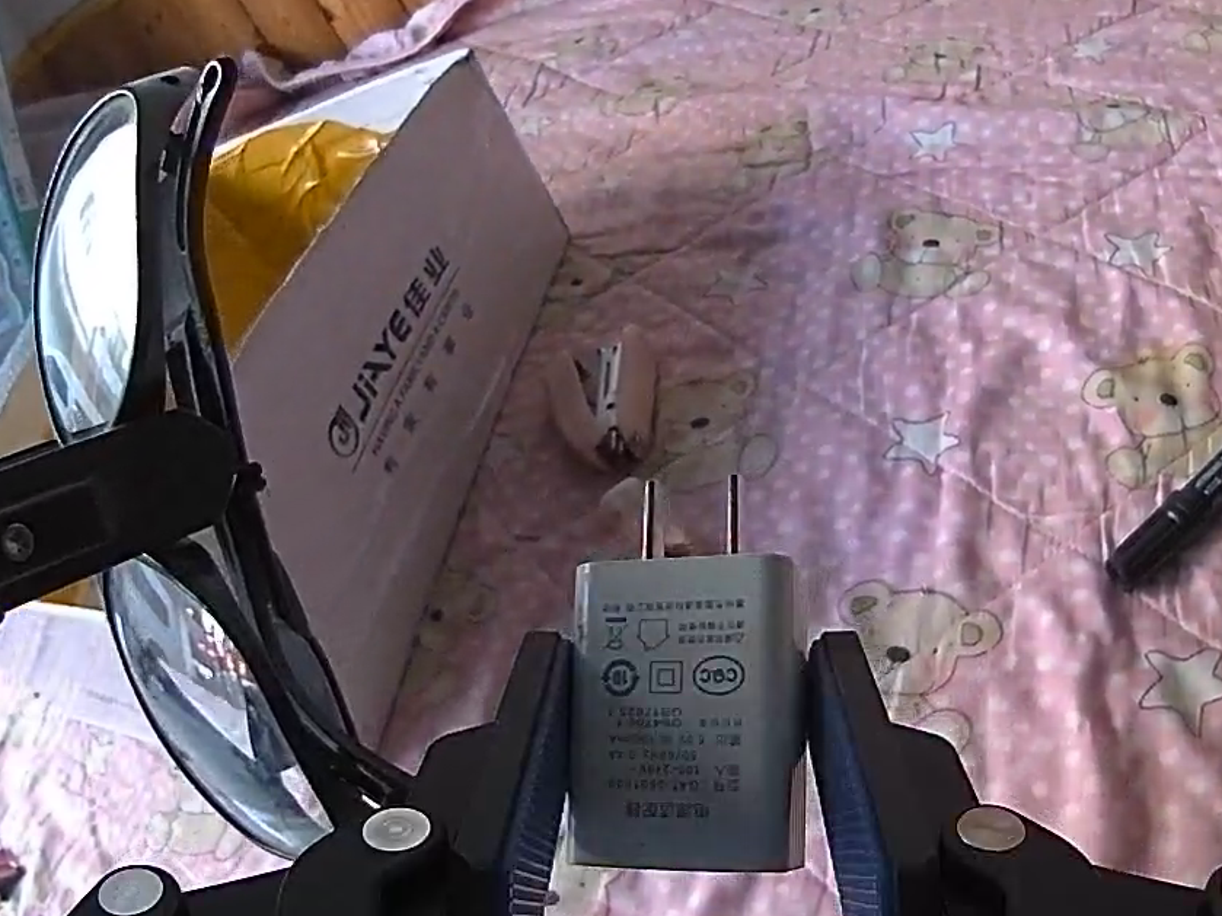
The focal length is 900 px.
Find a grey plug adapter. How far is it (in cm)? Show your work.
Location: (689, 733)
Endpoints: (574, 673), (800, 673)
Apparent size = 800 − 574 = 226 px
True size ≈ 3.0 cm
Distance from the camera = focal length × true size / apparent size = 900 × 3.0 / 226 = 11.9 cm
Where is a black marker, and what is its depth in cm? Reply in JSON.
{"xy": [1199, 503], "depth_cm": 24.2}
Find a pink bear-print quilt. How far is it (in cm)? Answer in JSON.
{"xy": [915, 160], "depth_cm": 41.6}
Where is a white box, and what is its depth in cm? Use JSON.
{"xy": [373, 372], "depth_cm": 32.3}
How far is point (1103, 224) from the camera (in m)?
0.345
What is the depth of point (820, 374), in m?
0.348
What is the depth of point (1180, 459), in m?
0.265
